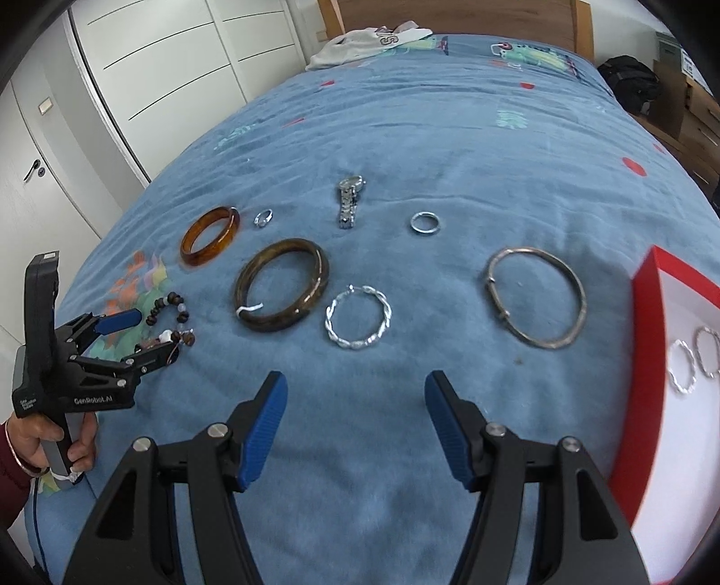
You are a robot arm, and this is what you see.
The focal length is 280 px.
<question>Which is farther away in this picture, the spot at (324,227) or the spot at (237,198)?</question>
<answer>spot at (237,198)</answer>
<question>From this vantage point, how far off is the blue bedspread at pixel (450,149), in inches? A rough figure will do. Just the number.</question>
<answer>9</answer>
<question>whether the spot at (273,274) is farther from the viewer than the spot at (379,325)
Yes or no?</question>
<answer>yes</answer>
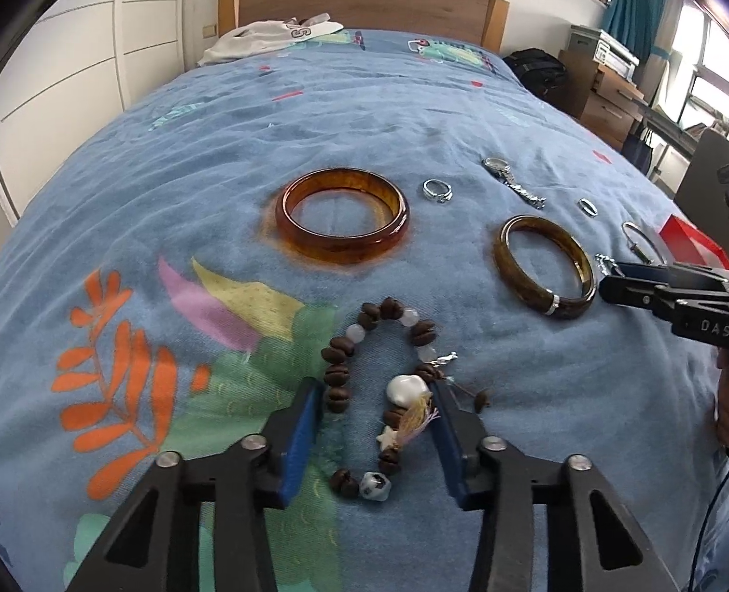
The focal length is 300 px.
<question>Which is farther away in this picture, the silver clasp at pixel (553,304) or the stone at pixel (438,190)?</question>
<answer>stone</answer>
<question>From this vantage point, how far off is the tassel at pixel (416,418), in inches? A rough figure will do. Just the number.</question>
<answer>4</answer>
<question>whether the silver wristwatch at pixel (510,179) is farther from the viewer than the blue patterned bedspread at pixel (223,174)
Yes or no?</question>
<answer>yes</answer>
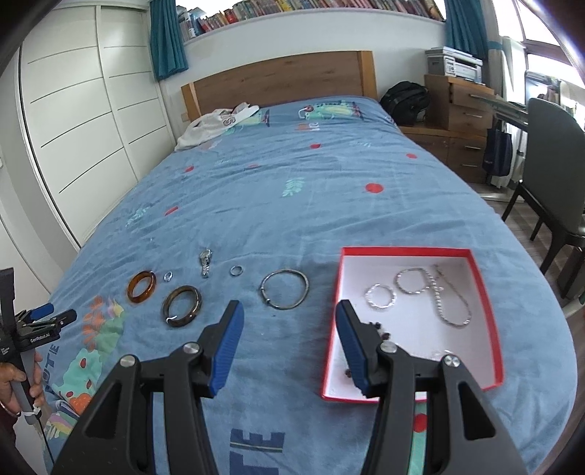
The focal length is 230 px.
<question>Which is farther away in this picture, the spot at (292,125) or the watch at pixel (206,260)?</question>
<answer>spot at (292,125)</answer>
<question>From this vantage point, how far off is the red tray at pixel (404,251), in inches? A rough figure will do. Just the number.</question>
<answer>11</answer>
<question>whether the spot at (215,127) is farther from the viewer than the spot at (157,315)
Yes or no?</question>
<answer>yes</answer>
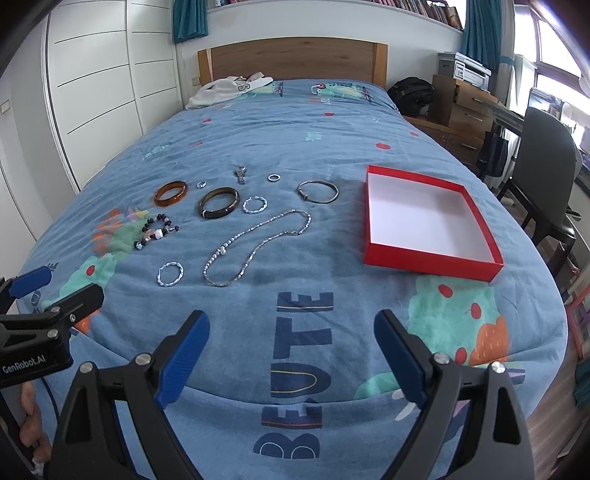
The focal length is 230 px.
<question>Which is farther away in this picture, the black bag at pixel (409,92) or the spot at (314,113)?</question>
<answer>black bag at pixel (409,92)</answer>
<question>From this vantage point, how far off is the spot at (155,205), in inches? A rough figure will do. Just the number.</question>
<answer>15</answer>
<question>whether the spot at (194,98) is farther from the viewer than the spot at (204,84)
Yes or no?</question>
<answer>no</answer>
